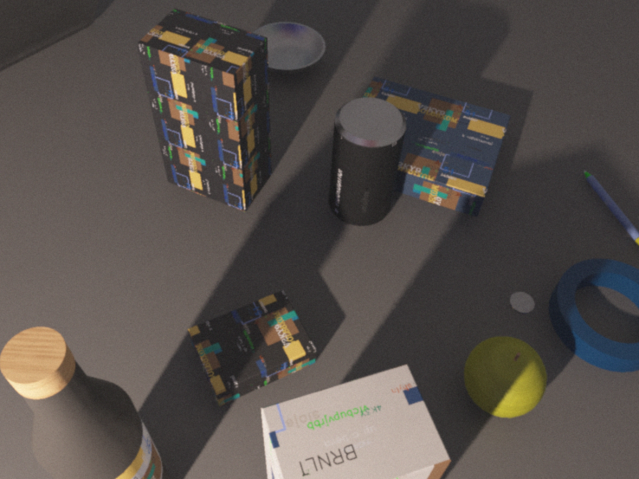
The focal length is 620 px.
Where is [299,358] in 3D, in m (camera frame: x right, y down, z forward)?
(-0.017, 0.101, 0.530)

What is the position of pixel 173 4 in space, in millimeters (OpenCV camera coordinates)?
(-205, -329, 877)

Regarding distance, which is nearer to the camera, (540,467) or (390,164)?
(540,467)

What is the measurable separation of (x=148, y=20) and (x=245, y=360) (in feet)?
1.79

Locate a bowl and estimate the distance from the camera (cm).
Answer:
(292, 47), 82.2 cm

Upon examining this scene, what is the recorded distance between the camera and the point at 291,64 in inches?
31.50

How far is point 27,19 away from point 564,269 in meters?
0.65

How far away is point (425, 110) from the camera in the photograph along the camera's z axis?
0.71 m

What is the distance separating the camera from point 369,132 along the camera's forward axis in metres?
0.56

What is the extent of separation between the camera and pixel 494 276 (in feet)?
2.02

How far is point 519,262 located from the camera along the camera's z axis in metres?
0.63

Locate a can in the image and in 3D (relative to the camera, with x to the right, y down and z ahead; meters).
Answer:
[365, 160], at (0.042, -0.072, 0.567)

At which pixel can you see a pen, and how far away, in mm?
[616,210], 665 mm

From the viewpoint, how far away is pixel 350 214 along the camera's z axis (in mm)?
632

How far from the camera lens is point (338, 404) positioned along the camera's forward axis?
36.4cm

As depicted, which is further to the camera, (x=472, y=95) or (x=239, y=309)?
(x=472, y=95)

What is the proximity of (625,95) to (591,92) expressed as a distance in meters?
0.04

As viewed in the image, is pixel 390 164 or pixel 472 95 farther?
pixel 472 95

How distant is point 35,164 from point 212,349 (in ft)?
1.06

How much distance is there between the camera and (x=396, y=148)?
1.863 ft
